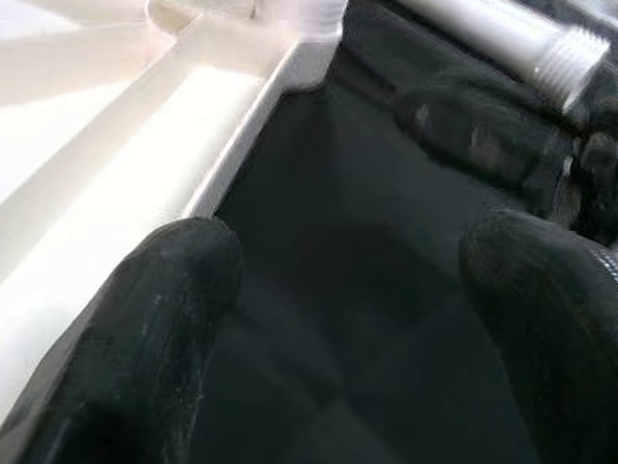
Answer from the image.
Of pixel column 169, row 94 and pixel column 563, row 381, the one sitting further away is pixel column 169, row 94.
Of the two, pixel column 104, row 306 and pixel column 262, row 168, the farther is pixel column 262, row 168.
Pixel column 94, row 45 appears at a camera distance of 232 millimeters.
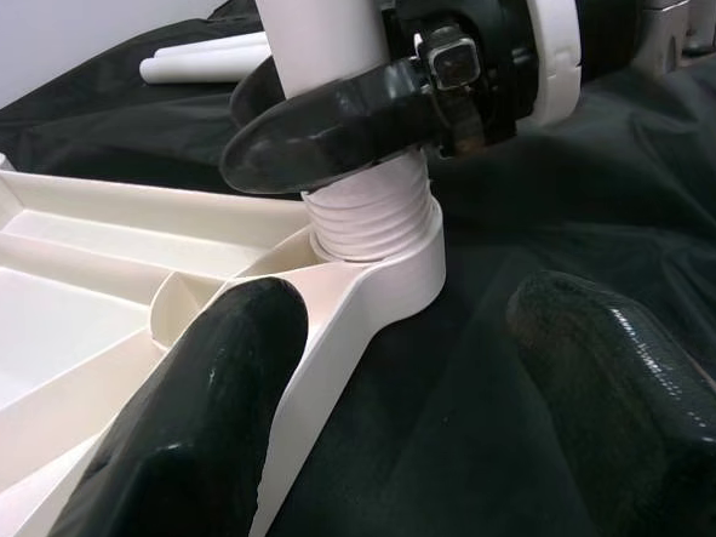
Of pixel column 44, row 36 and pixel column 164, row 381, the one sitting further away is pixel column 44, row 36.
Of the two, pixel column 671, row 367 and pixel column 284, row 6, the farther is pixel column 284, row 6.
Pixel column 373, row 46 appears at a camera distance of 143 millimeters.
